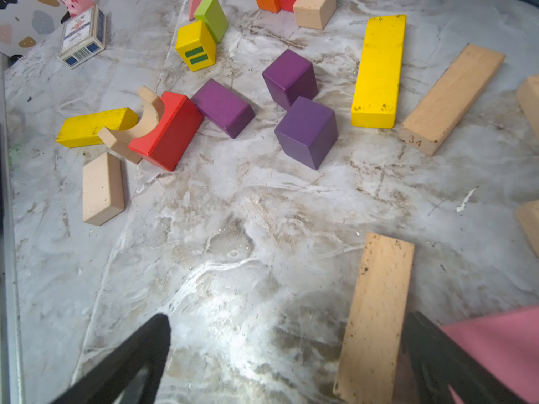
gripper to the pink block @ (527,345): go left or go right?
Right.
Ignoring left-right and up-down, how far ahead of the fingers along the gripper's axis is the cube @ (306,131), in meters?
Roughly 0.090 m.
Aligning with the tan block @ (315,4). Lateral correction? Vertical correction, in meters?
0.022 m right / 0.130 m up.
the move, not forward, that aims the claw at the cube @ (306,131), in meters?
0.010 m right / 0.050 m up.
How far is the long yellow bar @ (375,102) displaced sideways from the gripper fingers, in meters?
0.058 m right.
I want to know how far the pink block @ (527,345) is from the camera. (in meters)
Roughly 0.100 m.
